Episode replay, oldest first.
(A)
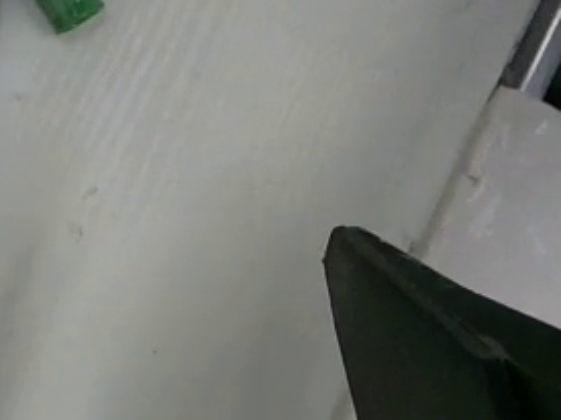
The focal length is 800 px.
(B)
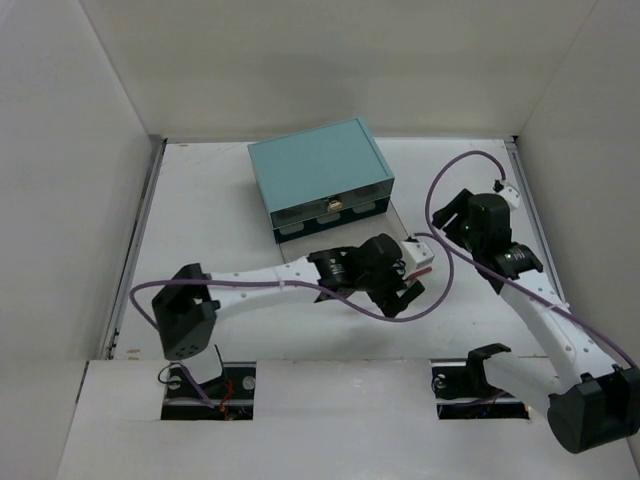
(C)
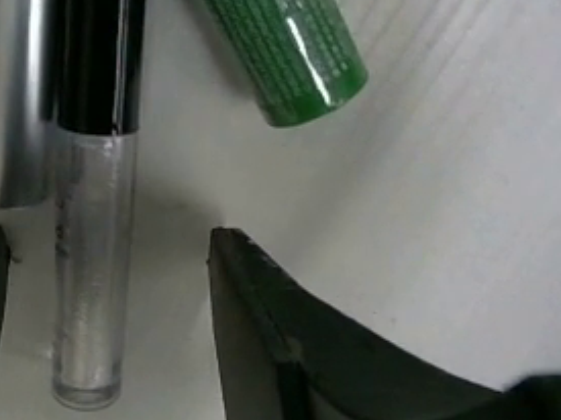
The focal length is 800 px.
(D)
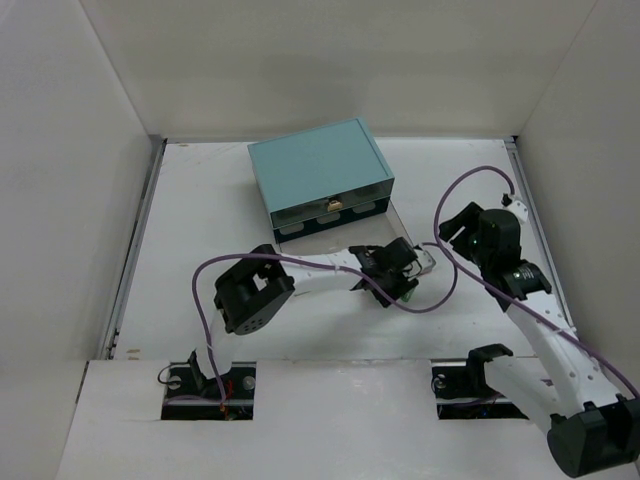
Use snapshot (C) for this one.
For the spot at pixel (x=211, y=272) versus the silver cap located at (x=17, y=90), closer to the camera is the silver cap located at (x=17, y=90).
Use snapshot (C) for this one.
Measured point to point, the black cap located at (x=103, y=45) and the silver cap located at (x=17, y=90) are 1.7 cm apart.
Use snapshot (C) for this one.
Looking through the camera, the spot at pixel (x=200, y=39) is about 13.9 cm away.
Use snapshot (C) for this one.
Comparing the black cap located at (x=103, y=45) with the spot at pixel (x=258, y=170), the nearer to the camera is the black cap located at (x=103, y=45).
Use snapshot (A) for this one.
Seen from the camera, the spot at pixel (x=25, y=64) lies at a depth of 25.7 cm.
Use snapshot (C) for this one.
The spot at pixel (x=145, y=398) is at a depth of 16.8 cm.
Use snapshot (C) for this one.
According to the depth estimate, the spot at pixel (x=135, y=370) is 16.5 cm from the camera.
